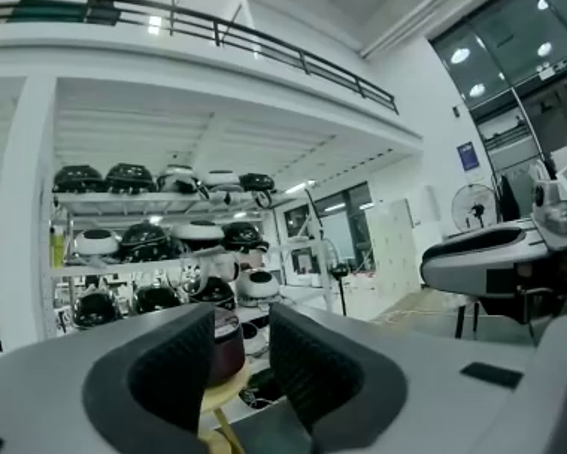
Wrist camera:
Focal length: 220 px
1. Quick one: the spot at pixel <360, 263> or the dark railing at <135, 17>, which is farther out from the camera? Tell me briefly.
I'd go with the spot at pixel <360, 263>.
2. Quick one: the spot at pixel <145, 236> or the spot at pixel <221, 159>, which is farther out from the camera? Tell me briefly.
I'd go with the spot at pixel <221, 159>.
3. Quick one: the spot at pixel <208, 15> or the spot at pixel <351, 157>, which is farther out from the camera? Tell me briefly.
I'd go with the spot at pixel <351, 157>.
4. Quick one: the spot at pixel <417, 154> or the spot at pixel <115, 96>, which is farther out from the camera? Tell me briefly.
I'd go with the spot at pixel <417, 154>.
